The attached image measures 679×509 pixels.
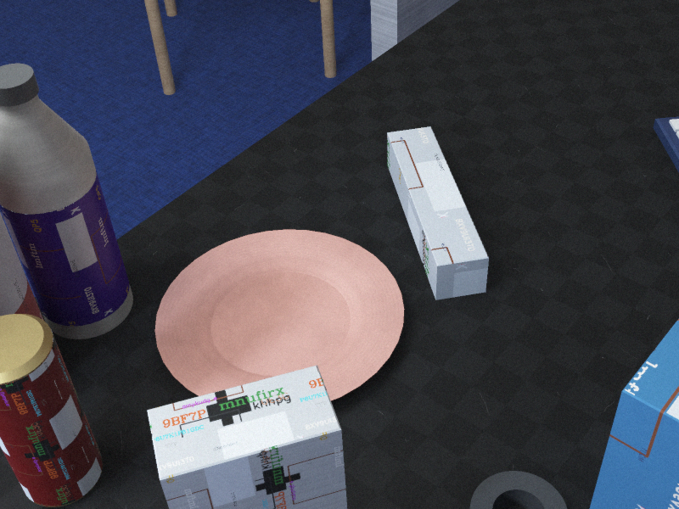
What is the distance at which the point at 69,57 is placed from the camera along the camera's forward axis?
2.22m

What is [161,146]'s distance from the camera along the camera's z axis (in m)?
1.93

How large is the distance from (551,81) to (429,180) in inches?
9.84

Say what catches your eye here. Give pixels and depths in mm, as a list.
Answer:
- bottle [58, 214]: 602 mm
- box [436, 215]: 712 mm

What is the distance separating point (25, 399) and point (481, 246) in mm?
350

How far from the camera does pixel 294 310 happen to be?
691 mm

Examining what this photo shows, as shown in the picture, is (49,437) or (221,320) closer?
(49,437)

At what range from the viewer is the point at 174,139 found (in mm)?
1942

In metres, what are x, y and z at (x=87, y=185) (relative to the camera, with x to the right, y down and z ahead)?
(-0.173, -0.047, 0.610)

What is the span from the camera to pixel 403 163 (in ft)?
2.50

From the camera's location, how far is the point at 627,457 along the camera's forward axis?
1.438 ft

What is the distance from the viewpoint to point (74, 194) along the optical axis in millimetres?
601

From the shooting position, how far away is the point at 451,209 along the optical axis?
0.72m

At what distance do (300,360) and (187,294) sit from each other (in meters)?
0.11

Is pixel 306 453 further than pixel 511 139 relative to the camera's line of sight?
No

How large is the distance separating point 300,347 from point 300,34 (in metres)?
1.71

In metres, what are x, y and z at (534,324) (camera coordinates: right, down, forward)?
(0.148, 0.053, 0.674)

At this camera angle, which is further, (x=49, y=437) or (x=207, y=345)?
(x=207, y=345)
